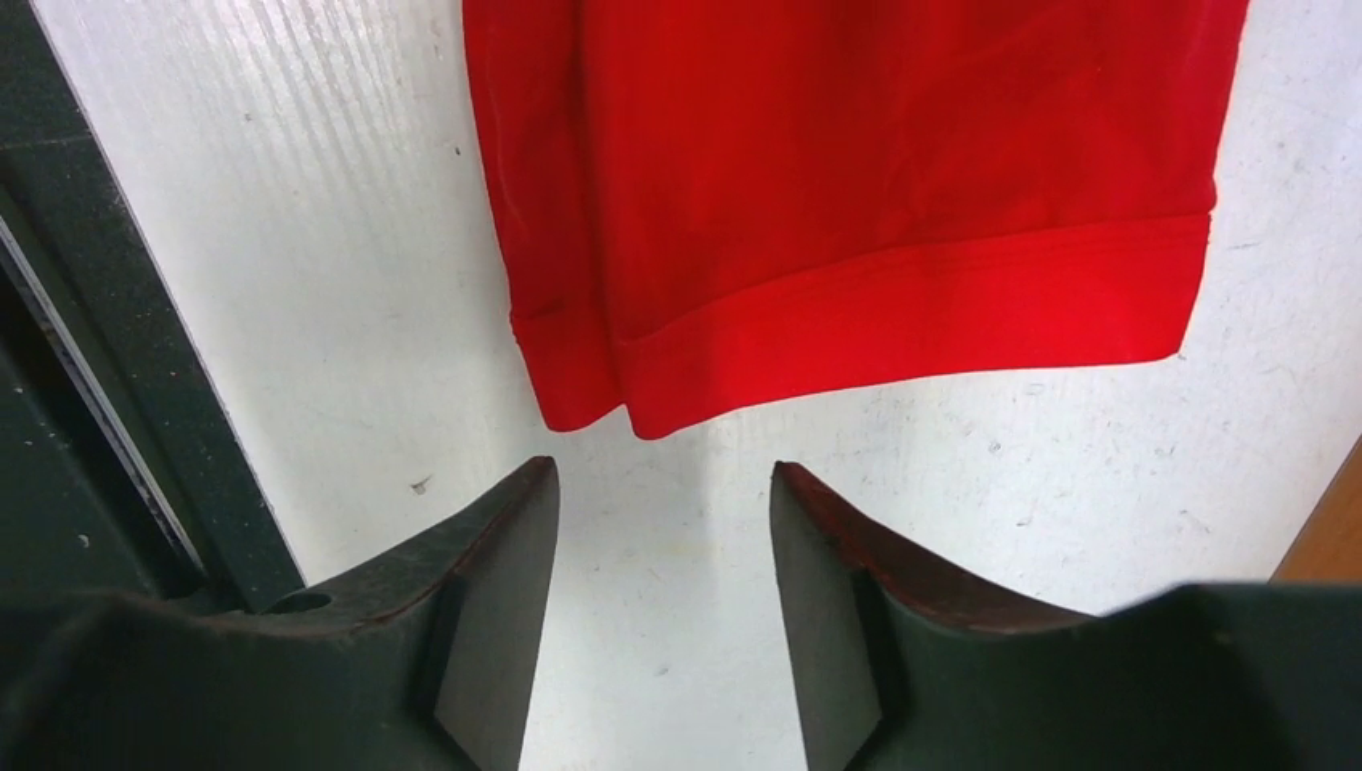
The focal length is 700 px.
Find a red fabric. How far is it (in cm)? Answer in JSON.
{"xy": [839, 193], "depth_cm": 16.3}
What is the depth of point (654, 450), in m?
0.193
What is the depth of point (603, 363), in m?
0.174
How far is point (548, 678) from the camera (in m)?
0.226
